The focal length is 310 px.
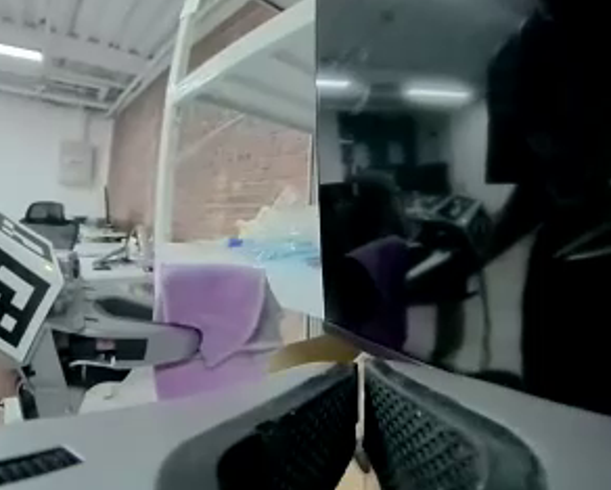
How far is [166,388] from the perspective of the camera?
0.279 m

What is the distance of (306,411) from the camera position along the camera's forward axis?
83 mm

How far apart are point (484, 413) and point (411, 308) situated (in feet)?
0.574

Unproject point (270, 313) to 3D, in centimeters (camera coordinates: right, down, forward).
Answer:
(-3.3, 6.5, 30.3)

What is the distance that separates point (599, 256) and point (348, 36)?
0.873 feet

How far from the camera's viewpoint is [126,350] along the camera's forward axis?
229mm

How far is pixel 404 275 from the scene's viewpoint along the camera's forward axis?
0.235m

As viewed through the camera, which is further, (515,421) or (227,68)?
(227,68)

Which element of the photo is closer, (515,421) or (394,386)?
(515,421)

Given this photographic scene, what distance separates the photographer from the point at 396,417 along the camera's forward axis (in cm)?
8.7

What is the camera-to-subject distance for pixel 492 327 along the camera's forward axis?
0.586 ft

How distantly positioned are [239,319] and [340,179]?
0.157 meters

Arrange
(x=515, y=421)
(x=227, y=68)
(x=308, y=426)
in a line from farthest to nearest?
(x=227, y=68) > (x=308, y=426) > (x=515, y=421)

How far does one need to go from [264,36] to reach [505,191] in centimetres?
50.3

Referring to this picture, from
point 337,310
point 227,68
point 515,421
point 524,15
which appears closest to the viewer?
point 515,421

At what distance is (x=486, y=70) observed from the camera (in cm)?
15.4

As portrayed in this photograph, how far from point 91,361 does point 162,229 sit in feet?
2.248

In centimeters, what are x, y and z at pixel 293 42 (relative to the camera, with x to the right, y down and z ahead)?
(-2.9, -34.7, 48.1)

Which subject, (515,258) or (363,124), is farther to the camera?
(363,124)

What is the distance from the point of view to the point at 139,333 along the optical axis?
0.234 m

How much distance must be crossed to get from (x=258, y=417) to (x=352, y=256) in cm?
21.9

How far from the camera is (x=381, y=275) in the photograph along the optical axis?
25.6 centimetres

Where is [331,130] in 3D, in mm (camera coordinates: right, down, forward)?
(23, -109, 287)
